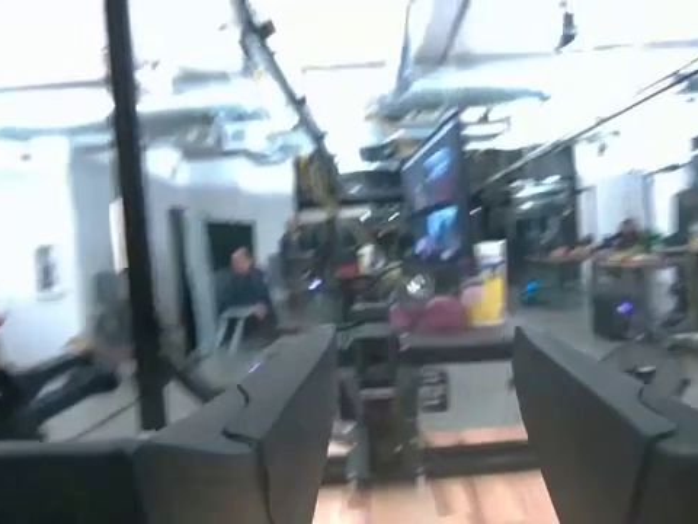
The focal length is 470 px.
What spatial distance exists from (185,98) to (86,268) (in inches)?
62.77

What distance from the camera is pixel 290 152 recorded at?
4.513 m

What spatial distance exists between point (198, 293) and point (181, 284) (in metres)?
0.169

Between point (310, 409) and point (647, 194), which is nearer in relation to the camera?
point (310, 409)

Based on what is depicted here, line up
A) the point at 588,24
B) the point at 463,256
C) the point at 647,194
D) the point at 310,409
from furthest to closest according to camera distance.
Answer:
the point at 647,194
the point at 588,24
the point at 463,256
the point at 310,409

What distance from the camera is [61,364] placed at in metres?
0.829

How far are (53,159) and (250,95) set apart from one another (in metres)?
1.609

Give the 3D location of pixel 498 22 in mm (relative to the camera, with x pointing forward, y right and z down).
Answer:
(3591, 1165, -1865)

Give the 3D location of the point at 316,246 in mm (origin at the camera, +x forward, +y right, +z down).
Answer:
(4377, -290, -140)

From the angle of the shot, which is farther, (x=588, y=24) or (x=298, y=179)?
(x=298, y=179)

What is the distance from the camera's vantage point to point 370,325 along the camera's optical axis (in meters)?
0.649

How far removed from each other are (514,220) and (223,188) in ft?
9.931

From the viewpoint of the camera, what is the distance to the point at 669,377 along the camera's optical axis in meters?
2.584

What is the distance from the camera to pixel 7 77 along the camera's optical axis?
352.2cm

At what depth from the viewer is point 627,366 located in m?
2.609

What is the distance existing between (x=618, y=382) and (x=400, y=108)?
468.2 cm

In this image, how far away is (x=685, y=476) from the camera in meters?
0.052

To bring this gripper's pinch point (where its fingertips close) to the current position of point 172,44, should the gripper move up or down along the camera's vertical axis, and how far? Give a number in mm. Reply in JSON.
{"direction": "up", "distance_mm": 1592}

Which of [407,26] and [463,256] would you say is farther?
[407,26]

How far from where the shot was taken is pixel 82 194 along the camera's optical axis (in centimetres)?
388.6

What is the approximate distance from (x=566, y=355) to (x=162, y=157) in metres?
4.640

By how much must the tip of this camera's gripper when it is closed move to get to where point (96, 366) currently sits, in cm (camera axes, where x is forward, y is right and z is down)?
(74.8, -45.9, 16.3)

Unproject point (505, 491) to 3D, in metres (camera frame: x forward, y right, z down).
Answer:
(0.680, 0.233, 0.341)

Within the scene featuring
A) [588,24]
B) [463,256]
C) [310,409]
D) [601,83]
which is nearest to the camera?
[310,409]

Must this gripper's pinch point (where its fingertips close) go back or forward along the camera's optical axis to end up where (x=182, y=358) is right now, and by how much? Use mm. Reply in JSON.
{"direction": "forward", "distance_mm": 667}

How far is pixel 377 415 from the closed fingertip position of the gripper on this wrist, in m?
0.530

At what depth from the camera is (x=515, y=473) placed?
0.722 m
